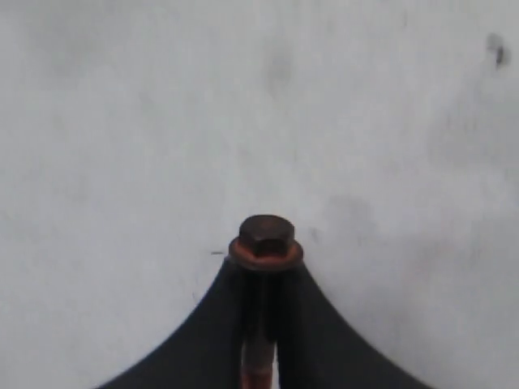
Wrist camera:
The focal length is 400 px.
The coppery hex-headed bolt at x=265, y=234 is roughly 1.4 centimeters across.
Along the camera's viewing axis, the coppery hex-headed bolt at x=265, y=234 is 10.1 centimeters out.
